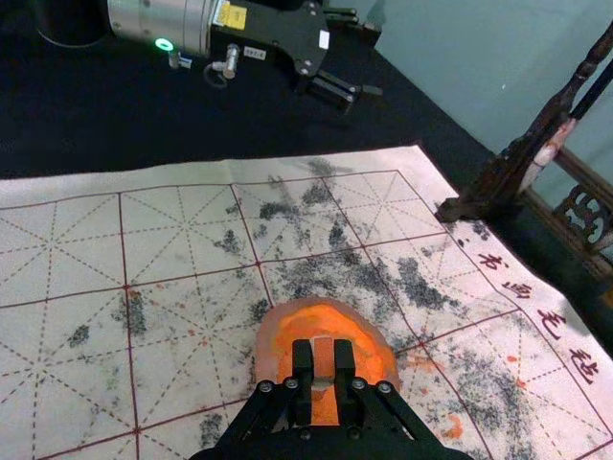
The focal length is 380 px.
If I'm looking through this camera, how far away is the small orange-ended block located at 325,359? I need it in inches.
5.9 inches.
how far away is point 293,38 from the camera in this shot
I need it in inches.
Depth: 12.1 inches.
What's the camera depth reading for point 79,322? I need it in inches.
Approximately 9.7 inches.
